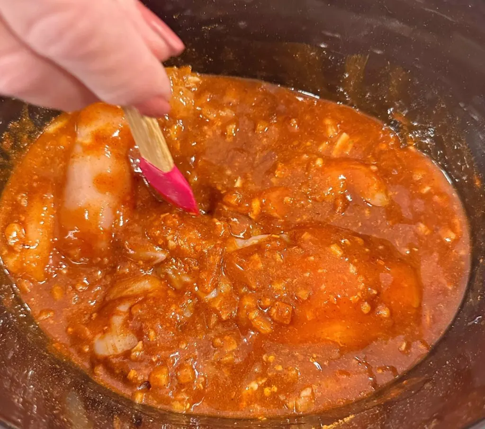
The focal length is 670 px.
Prompt: How far is the pink silicone spatula seen at (159,161) located from the spatula head seen at (170,186)? Give it in m.
Response: Approximately 0.025 metres.

